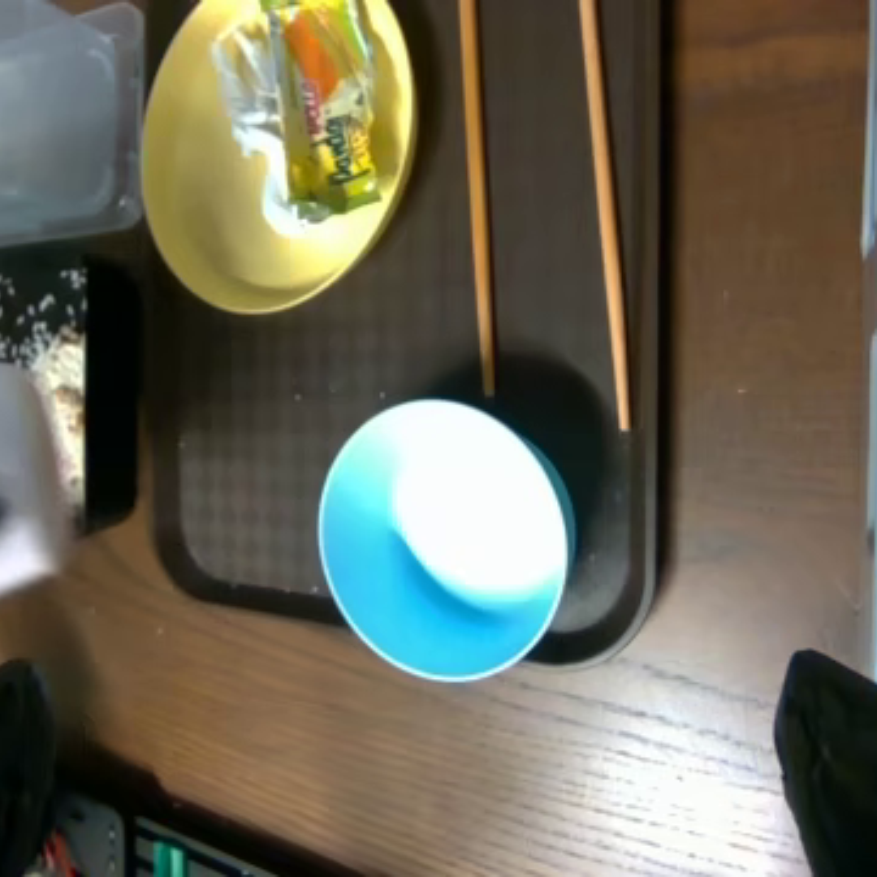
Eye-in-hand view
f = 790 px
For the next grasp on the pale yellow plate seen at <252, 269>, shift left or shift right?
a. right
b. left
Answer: b
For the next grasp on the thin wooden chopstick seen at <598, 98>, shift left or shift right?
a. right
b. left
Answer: a
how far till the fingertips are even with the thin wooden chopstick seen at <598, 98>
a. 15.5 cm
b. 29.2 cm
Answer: b
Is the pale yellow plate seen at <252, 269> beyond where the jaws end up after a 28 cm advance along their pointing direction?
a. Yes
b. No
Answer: a
